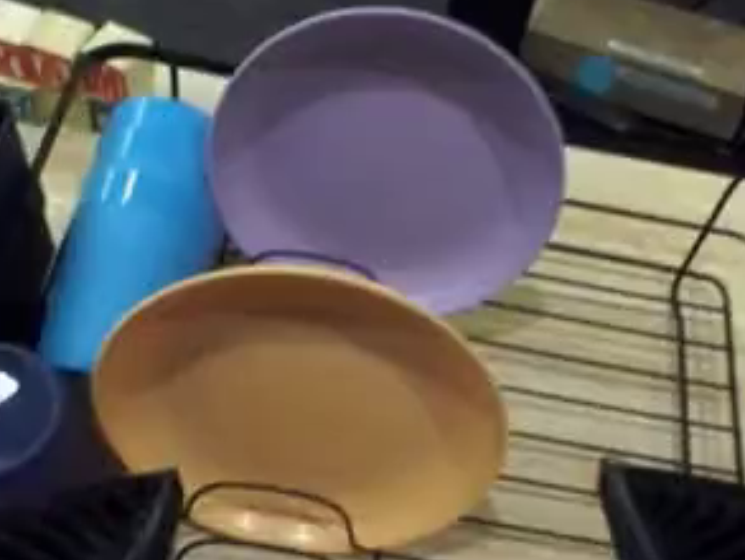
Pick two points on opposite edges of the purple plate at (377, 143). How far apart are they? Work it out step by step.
Physical span ≈ 17.1 cm
Edges: (223, 98), (561, 202)
Span in the image = sqrt((561 - 223)^2 + (202 - 98)^2) = 354 px
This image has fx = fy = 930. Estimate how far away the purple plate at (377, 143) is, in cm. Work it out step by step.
Depth = focal length * physical span / span in the image = 930 * 17.1 / 354 = 44.9 cm
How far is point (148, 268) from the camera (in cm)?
43.9
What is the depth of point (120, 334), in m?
0.365
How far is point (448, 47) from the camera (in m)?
0.414
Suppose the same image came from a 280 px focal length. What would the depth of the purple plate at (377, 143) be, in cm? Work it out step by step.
Depth = focal length * physical span / span in the image = 280 * 17.1 / 354 = 13.5 cm
